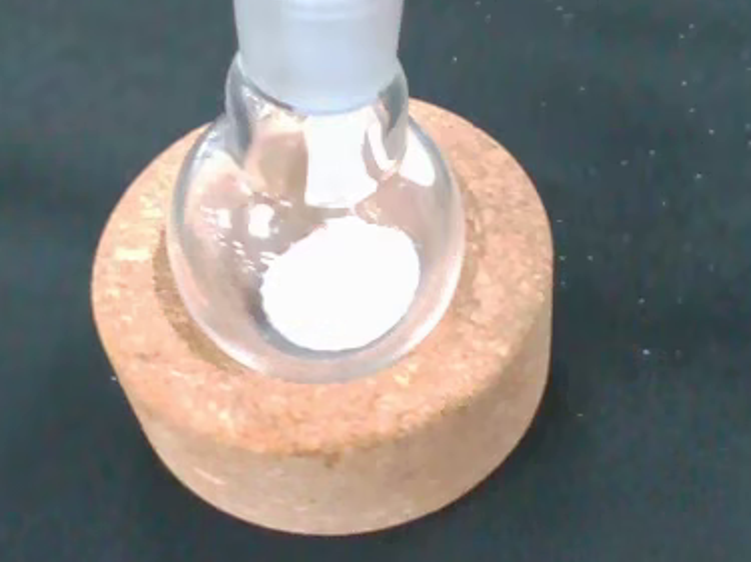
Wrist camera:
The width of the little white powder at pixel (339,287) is 2.5 cm.
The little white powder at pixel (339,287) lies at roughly 19.0 cm from the camera.
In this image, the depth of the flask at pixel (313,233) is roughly 18.6 cm.
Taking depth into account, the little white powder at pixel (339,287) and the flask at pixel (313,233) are 1.0 cm apart.
